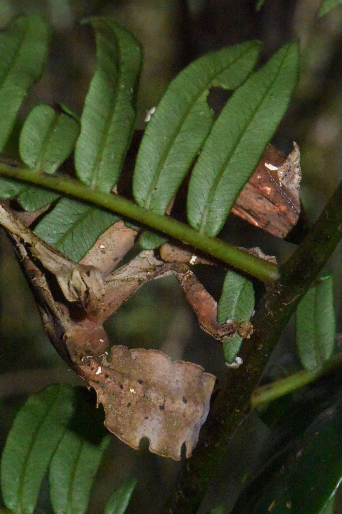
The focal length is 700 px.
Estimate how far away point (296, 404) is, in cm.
17.9
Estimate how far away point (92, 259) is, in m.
0.158
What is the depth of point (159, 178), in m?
0.144
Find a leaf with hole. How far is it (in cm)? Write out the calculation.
Location: (185, 124)
Opposite edges: (141, 241), (244, 43)
Apparent size = sqrt((244 - 141)**2 + (241 - 43)**2) = 223 px
True size ~ 4.5 cm
Distance from the camera = focal length * true size / apparent size = 700 * 4.5 / 223 = 14.1 cm
